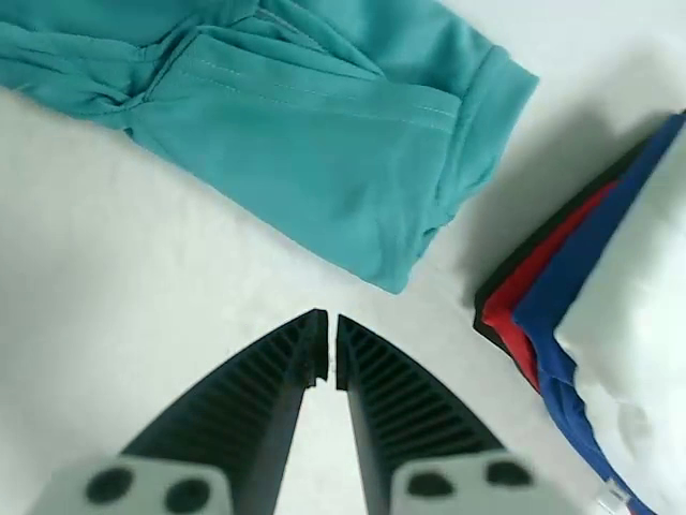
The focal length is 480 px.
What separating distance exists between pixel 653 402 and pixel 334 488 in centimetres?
15.7

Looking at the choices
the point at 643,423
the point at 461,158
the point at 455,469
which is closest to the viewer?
the point at 455,469

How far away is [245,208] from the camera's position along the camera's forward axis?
22.3 cm

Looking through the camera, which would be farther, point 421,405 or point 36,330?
point 36,330

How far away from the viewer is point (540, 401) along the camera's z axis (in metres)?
0.257

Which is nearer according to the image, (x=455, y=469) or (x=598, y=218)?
(x=455, y=469)

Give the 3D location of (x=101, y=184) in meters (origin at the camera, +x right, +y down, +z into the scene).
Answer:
(-0.112, -0.033, 0.214)

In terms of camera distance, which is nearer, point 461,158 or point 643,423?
point 643,423

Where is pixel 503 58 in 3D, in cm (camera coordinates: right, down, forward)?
(6.1, -8.2, 19.9)

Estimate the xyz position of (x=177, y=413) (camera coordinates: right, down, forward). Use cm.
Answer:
(-3.3, 2.9, 9.1)

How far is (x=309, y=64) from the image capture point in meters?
0.202

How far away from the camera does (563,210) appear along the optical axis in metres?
0.240

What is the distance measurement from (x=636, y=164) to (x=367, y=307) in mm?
136

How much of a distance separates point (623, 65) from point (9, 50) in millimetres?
269

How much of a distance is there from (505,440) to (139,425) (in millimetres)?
186

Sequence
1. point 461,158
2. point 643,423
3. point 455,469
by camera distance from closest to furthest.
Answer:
point 455,469 → point 643,423 → point 461,158

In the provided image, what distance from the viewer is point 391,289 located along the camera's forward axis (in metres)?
0.218

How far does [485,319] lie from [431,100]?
97 millimetres

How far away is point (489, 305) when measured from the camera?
21.8cm

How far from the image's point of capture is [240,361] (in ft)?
0.357

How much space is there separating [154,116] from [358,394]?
0.154 m

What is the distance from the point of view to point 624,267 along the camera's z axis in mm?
173

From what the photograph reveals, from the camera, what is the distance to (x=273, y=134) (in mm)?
201
